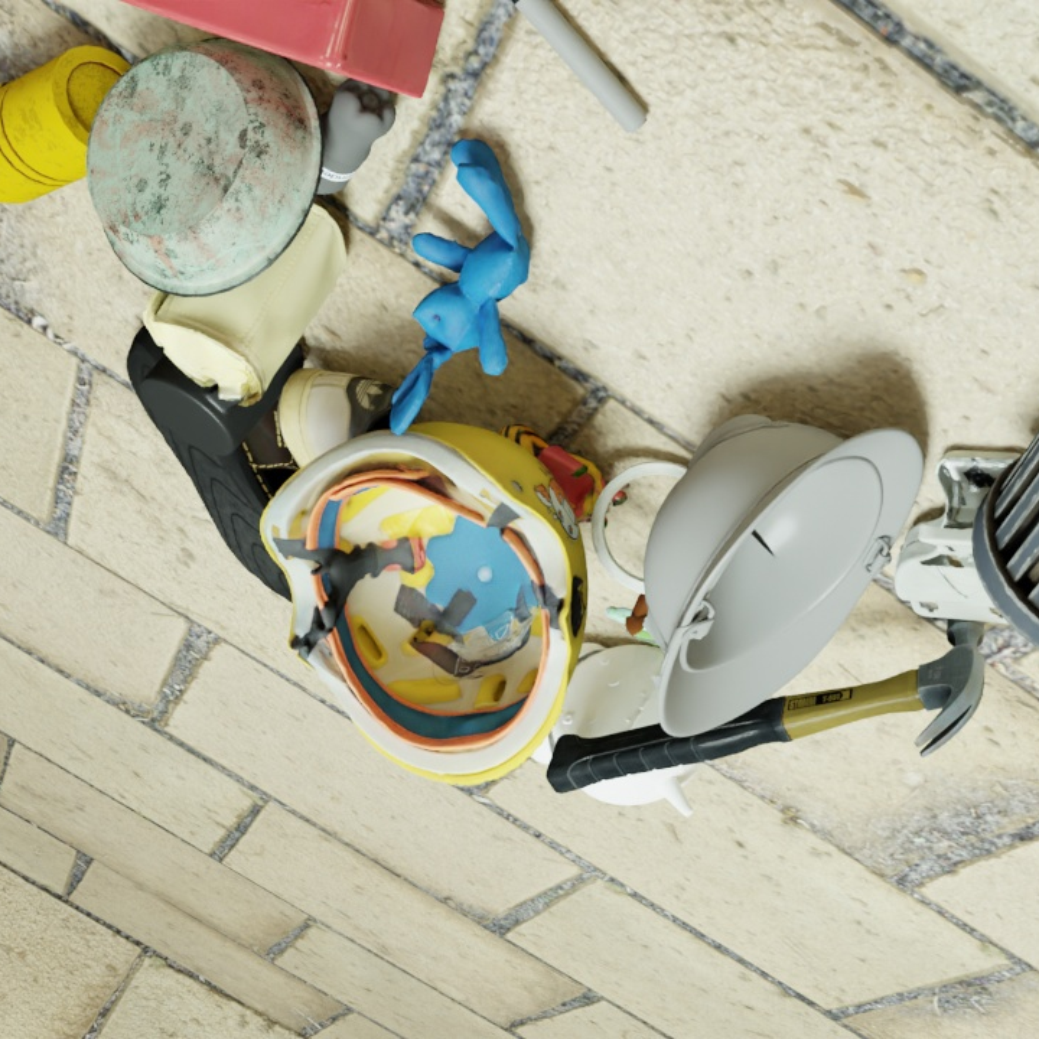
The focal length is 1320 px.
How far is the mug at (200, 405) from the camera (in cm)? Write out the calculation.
Opposite edges: (126, 363), (302, 363)
True span ≈ 12.5 cm
Span in pixels = 302 − 126 = 176 px
Distance = focal length × true span ÷ span in pixels = 1320 × 12.5 ÷ 176 = 93.8 cm
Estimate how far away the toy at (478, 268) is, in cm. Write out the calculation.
Opposite edges: (453, 147), (417, 415)
True span ≈ 16.6 cm
Span in pixels = √((453 − 417)² + (415 − 147)²) = 270 px
Distance = focal length × true span ÷ span in pixels = 1320 × 16.6 ÷ 270 = 81.2 cm
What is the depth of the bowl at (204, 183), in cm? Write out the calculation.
Opposite edges: (204, 40), (204, 295)
True span ≈ 14.7 cm
Span in pixels = 295 − 40 = 255 px
Distance = focal length × true span ÷ span in pixels = 1320 × 14.7 ÷ 255 = 76.1 cm
